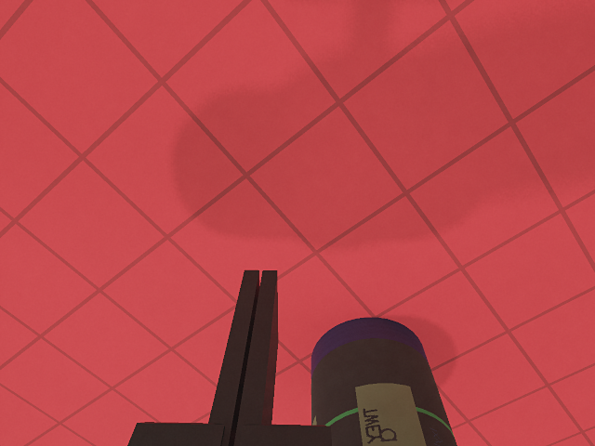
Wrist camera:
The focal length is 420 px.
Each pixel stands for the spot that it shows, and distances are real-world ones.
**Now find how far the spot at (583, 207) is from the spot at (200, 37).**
They're about 17.0 cm apart.

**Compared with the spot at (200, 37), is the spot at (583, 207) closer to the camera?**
nope

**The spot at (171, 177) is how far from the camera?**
17.5 cm, roughly.

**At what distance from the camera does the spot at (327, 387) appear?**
That's 18.1 cm.

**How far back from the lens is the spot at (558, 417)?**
23.7 cm, roughly.

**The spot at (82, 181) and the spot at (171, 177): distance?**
Roughly 3.8 cm.

